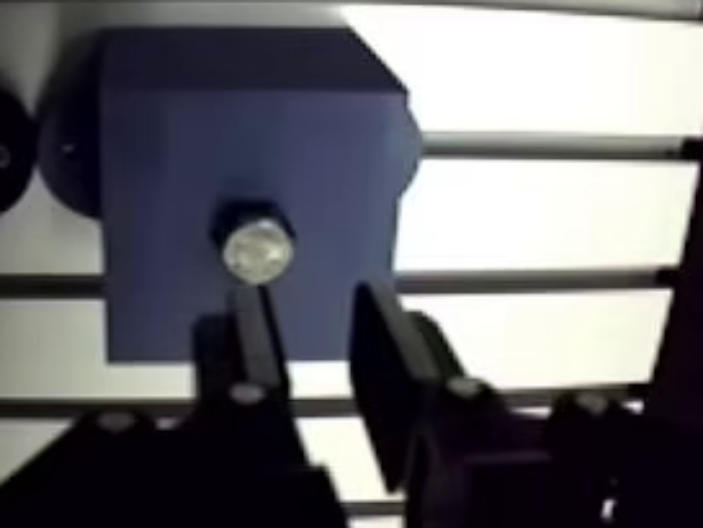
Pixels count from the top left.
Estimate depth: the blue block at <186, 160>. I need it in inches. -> approximately 9.1 inches
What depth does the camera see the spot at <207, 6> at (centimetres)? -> approximately 28.6 centimetres
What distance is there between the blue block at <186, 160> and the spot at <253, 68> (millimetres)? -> approximately 33 millimetres
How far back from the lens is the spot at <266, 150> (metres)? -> approximately 0.235 metres
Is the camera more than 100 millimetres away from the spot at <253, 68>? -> yep
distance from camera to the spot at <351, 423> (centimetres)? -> approximately 36.2 centimetres
